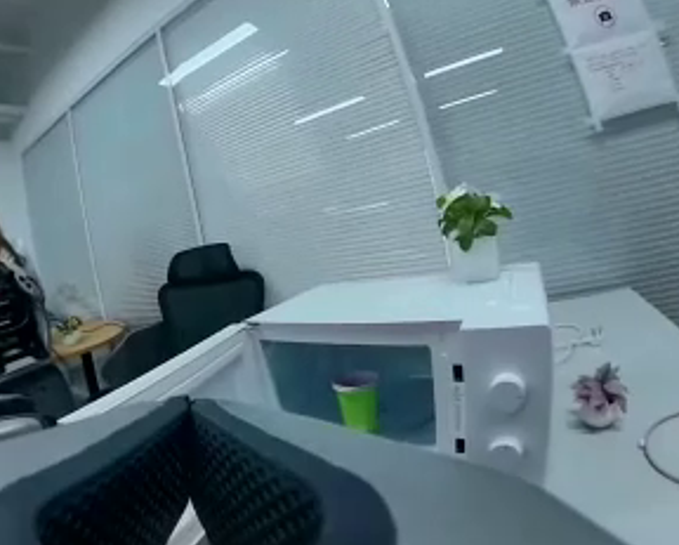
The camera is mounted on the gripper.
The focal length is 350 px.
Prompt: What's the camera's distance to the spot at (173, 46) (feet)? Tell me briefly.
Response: Looking through the camera, the spot at (173, 46) is about 5.2 feet away.

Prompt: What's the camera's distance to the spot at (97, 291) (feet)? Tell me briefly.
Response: Looking through the camera, the spot at (97, 291) is about 7.5 feet away.

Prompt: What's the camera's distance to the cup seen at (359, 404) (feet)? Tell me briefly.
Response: Looking through the camera, the cup seen at (359, 404) is about 2.0 feet away.

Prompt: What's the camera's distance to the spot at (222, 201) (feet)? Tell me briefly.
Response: Looking through the camera, the spot at (222, 201) is about 5.5 feet away.

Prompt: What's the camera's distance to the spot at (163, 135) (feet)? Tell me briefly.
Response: Looking through the camera, the spot at (163, 135) is about 5.7 feet away.

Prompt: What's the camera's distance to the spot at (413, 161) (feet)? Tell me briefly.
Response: Looking through the camera, the spot at (413, 161) is about 4.4 feet away.

